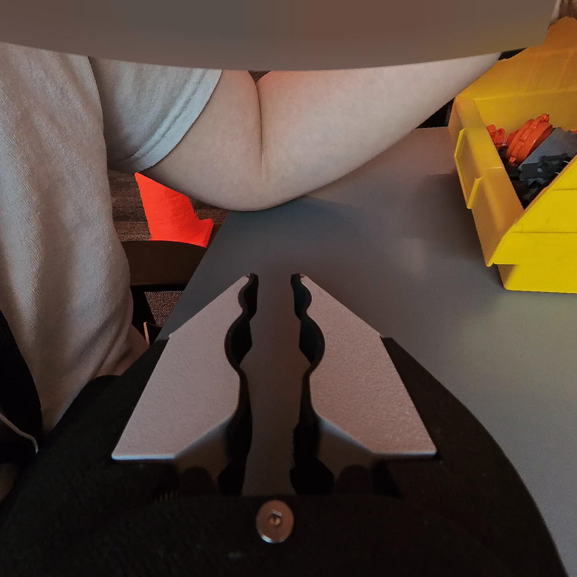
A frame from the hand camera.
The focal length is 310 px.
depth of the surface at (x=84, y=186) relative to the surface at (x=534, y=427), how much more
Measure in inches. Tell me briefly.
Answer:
Around 1.4 in deeper.
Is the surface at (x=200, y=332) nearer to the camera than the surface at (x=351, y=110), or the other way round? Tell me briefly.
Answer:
The surface at (x=200, y=332) is in front.
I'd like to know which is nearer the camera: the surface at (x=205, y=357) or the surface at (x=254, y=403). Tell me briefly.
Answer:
That would be the surface at (x=205, y=357).
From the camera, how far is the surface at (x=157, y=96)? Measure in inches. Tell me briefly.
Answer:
8.4 in, roughly.
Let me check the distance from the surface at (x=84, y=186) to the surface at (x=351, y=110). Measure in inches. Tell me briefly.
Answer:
Somewhere around 7.3 in.
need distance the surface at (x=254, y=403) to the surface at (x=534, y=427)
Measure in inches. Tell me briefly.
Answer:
Roughly 5.5 in.
